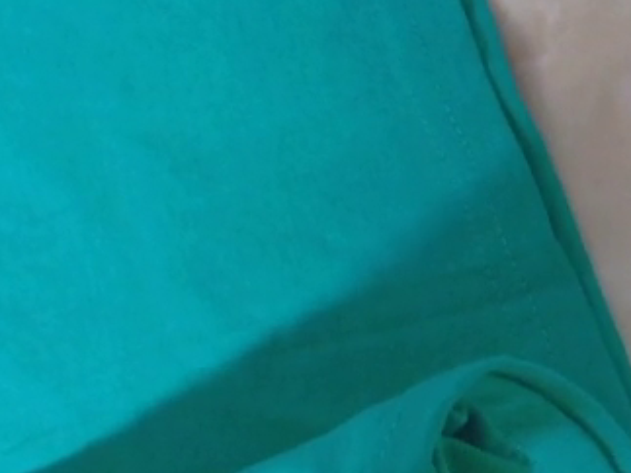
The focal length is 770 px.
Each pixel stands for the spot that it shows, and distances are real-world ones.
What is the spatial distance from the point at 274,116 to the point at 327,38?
0.02 meters

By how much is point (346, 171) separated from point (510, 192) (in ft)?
0.13

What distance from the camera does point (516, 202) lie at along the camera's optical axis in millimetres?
162

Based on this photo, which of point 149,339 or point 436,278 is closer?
point 436,278

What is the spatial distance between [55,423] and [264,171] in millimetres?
96

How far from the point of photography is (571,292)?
0.16 meters

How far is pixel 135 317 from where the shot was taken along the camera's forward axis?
21.0cm

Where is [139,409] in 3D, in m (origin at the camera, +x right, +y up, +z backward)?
(-0.046, -0.046, -0.208)

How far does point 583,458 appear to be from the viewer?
13.4 centimetres

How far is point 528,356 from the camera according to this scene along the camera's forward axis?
15.9 cm

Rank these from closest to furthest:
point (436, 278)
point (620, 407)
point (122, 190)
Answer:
point (620, 407) → point (436, 278) → point (122, 190)

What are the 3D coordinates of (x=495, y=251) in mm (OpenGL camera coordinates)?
(39, -3, -164)

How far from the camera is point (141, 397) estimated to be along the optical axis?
0.21 m

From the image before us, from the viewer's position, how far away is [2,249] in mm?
235

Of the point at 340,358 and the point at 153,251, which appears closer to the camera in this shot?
the point at 340,358

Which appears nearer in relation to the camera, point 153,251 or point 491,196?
point 491,196

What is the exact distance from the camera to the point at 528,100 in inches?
6.45

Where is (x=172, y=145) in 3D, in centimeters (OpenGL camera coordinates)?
(-3.7, 2.4, -20.6)

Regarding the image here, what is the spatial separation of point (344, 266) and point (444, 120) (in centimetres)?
4.1

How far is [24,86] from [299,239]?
10.3 cm

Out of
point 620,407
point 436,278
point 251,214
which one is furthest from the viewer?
point 251,214

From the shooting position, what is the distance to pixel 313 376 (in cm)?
18.4

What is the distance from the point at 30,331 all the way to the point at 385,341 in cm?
11.1
